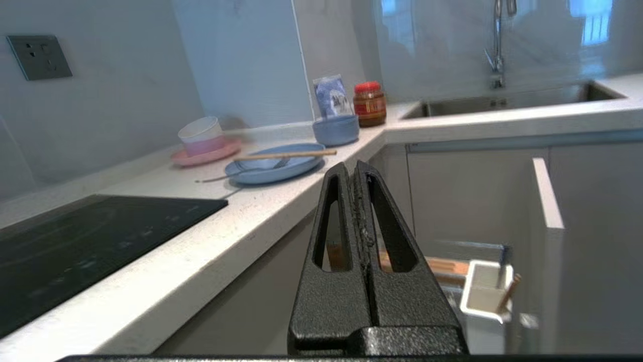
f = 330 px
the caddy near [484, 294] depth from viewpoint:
60.1 centimeters
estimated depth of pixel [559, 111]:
67.2 centimeters
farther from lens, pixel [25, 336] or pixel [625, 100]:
Pixel [625, 100]
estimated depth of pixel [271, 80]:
90.7 centimeters
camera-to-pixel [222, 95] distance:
100.9 centimeters
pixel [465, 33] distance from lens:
113.4 centimeters
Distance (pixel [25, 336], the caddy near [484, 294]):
65.5 centimeters
